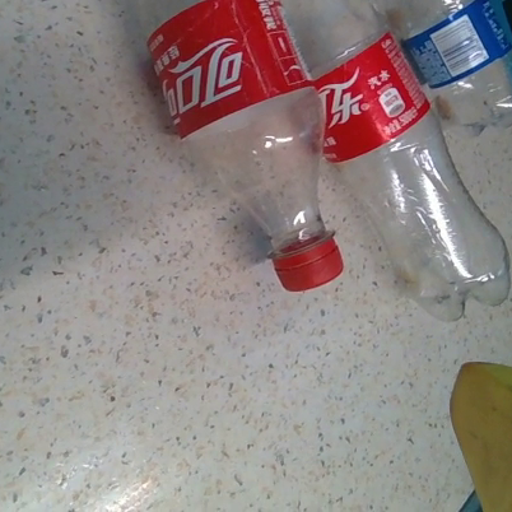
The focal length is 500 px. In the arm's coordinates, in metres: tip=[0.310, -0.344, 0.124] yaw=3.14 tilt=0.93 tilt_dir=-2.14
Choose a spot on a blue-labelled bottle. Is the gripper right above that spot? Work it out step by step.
Blue-labelled bottle: pixel (447, 27)
Going straight down, the gripper lands at: (28, 364)
Gap right in the picture ~ 0.241 m
Gap up in the picture ~ 0.210 m
Picture right, in the arm's axes = (cos(yaw), sin(yaw)) = (cos(3.14), sin(3.14)) = (-1.000, 0.002)
Picture up, in the arm's axes = (-sin(yaw), cos(yaw)) = (-0.002, -1.000)
Move = gap right * picture right + gap up * picture up = 0.241 * (-1.000, 0.002) + 0.210 * (-0.002, -1.000) = (-0.241, -0.210) m
New position = tip + move = (0.310, -0.344) + (-0.241, -0.210) = (0.069, -0.554) m
Length of the move = sqrt((-0.241)**2 + (-0.210)**2) = 0.320 m
Lined up (within 0.02 m)? 0.320 >= 0.02, so no
